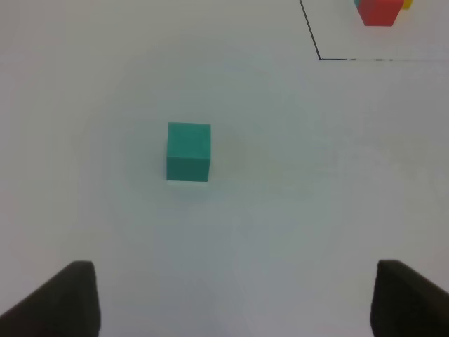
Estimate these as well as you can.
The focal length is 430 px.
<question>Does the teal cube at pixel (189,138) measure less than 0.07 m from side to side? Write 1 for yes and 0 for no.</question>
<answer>1</answer>
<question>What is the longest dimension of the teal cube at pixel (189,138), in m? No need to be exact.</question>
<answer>0.05 m</answer>
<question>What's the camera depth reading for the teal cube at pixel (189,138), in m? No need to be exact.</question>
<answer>0.38 m</answer>
